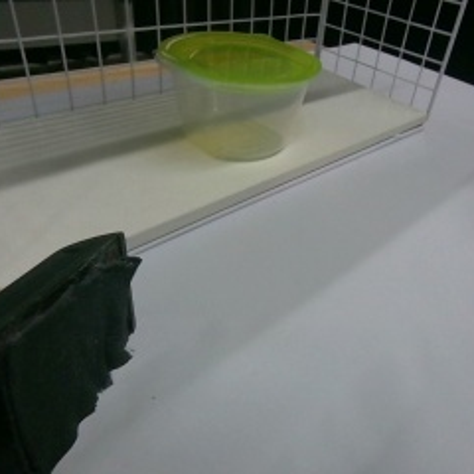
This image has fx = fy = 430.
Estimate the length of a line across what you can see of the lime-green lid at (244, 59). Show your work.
True size ≈ 10.6 cm
Endpoints: (158, 52), (320, 66)
Size in pixels = √((320 − 158)² + (66 − 52)²) = 163 px
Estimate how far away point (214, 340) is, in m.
0.198
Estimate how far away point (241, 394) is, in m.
0.179
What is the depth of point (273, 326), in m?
0.209
